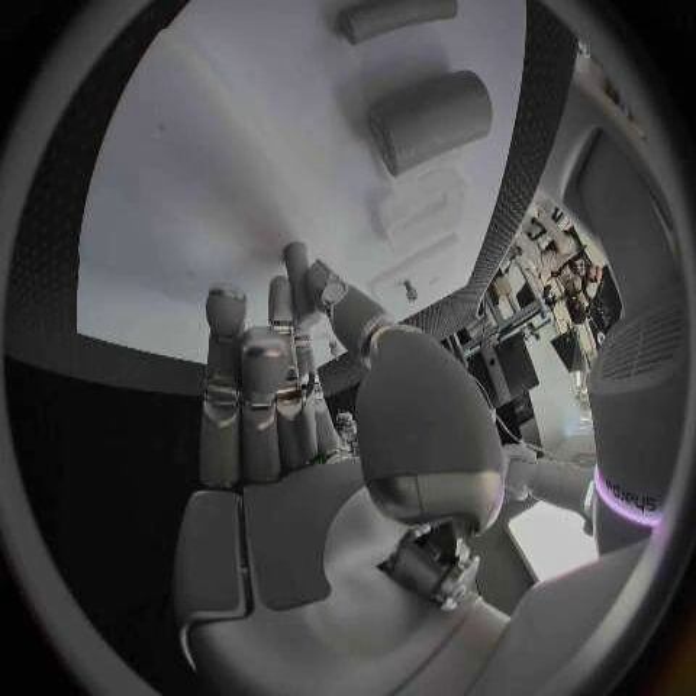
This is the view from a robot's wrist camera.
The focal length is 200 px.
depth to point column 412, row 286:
23.9 cm
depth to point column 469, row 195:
13.5 cm
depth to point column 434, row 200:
13.4 cm
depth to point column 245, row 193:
8.4 cm
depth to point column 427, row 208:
14.0 cm
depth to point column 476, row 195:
13.6 cm
